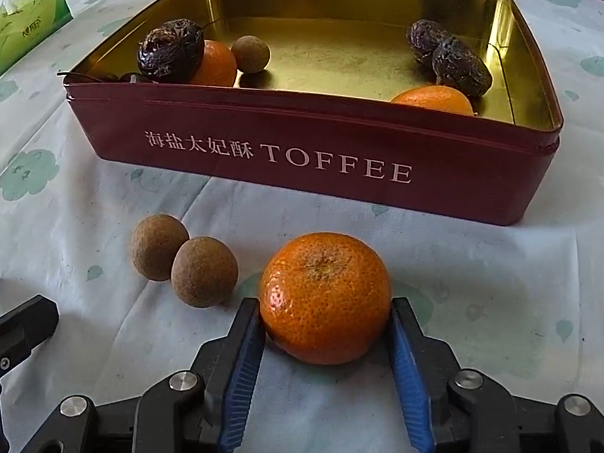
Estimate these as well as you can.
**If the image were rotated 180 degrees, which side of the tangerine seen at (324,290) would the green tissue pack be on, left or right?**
right

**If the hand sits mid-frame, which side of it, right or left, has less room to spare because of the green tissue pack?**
left

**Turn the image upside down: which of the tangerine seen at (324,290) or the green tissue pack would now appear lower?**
the green tissue pack

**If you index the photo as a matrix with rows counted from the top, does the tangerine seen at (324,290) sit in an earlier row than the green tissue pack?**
no

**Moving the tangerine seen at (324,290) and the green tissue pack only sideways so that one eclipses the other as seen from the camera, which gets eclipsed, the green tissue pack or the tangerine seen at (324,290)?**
the green tissue pack

